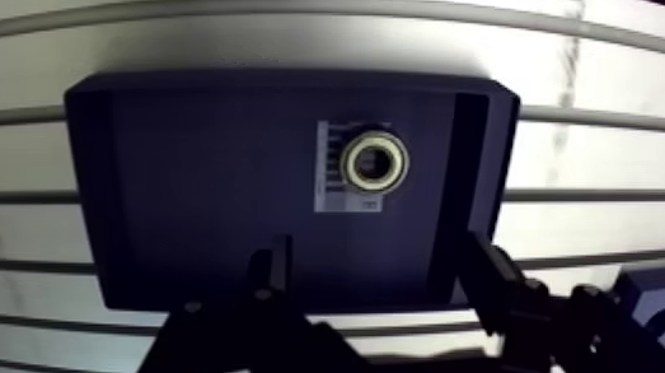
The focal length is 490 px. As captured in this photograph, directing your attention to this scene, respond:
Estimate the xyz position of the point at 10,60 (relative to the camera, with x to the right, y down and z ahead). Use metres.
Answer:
(-0.167, -0.068, 0.209)

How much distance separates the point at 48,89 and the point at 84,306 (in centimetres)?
14.4

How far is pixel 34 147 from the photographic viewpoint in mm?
232

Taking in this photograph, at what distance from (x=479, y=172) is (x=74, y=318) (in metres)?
0.268

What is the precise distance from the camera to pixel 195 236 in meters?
0.259

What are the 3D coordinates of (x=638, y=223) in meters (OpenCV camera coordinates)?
(0.215, 0.024, 0.291)

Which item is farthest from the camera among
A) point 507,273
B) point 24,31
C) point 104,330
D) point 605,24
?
point 104,330

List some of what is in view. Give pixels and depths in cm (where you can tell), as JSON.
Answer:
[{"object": "shallow dark tray", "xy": [204, 172], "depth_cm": 24.4}, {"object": "small metal ring bearing", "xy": [377, 161]}]

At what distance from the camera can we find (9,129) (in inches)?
8.87

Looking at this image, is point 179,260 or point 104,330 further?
point 104,330

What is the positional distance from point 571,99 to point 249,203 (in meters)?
0.187

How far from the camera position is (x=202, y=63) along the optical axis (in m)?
0.224

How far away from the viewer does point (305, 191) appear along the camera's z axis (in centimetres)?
25.3

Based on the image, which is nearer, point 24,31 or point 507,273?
point 507,273

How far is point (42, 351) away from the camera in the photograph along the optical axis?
0.299m

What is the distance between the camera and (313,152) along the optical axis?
244 mm

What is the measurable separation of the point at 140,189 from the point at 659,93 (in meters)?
0.311

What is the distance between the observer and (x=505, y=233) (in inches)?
11.13
